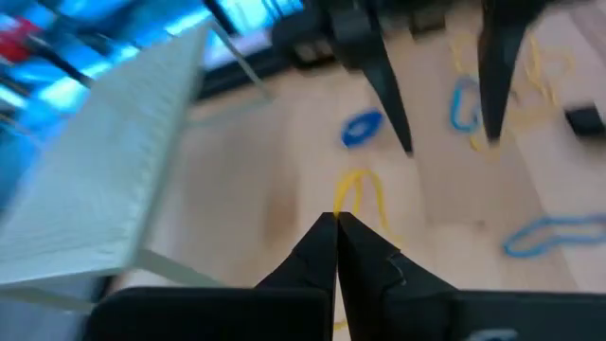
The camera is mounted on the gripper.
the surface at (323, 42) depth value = 19.1 cm
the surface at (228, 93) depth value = 56.3 cm
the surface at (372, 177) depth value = 34.4 cm
